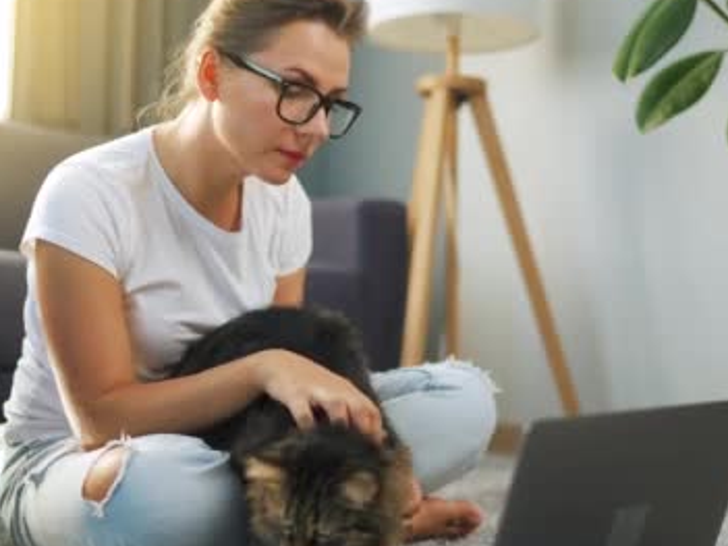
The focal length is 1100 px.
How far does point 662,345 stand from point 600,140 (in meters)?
0.62

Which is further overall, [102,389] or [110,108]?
[110,108]

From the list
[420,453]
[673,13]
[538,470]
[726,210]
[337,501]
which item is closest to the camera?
[538,470]

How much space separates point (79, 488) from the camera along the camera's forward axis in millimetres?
1257

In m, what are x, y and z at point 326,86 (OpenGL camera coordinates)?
(-0.05, 0.23, -1.38)

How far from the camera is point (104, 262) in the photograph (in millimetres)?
1313

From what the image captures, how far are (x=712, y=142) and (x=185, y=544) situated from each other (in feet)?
6.86

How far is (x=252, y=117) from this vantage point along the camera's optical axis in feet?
4.44

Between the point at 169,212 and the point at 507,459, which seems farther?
the point at 507,459

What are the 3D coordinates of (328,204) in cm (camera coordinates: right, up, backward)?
(-10, 19, -301)

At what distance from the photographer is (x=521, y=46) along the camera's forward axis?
10.5ft

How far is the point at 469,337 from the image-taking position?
11.4 feet

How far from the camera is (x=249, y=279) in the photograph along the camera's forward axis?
1561 mm

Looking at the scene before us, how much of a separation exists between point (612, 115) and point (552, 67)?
10.5 inches

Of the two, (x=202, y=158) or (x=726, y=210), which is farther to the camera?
(x=726, y=210)

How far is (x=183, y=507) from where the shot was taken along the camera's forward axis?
1214mm

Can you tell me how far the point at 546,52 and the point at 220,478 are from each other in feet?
7.64

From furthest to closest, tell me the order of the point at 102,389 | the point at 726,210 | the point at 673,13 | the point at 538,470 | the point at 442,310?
the point at 442,310 > the point at 726,210 > the point at 673,13 > the point at 102,389 > the point at 538,470

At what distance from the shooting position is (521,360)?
131 inches

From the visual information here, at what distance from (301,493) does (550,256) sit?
2.27 m

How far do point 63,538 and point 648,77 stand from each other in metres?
2.22

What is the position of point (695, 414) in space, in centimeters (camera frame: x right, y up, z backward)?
(32, -13, -104)

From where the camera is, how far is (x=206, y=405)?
1267 mm
